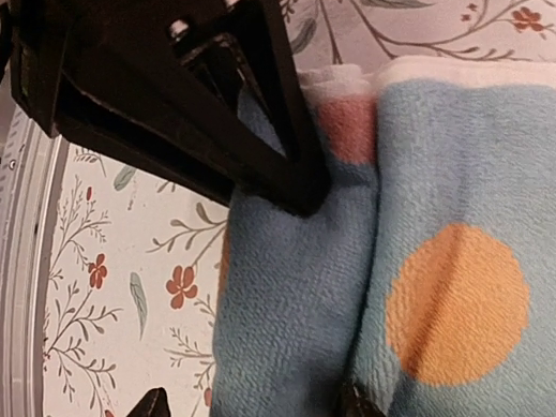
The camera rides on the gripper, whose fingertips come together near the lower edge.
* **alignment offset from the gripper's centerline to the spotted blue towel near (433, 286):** 4.6 cm to the right, then 3.5 cm up.
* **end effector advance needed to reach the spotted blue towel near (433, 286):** 0.6 cm.
